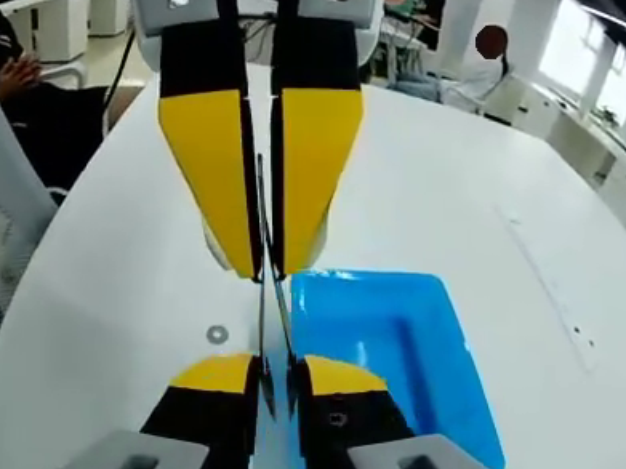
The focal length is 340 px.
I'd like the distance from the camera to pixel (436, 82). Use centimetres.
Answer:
209.0
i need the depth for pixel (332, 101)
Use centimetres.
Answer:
7.9
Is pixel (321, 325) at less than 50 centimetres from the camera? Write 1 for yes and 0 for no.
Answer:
1
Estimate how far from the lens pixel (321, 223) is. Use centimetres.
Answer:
8.3
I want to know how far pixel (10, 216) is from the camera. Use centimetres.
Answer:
22.2
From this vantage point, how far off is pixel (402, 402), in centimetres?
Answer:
22.6
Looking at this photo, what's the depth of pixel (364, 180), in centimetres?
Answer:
43.9
